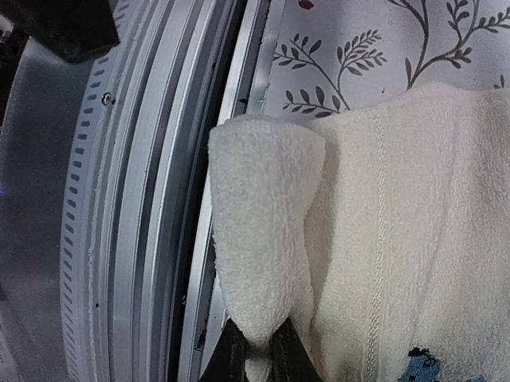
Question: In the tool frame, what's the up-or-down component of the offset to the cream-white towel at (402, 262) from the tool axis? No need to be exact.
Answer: up: 3 centimeters

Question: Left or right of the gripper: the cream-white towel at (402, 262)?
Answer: right

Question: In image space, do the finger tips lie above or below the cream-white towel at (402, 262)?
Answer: below

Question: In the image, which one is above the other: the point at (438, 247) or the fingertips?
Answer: the point at (438, 247)

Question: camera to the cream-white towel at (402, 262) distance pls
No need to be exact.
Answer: around 8 centimeters

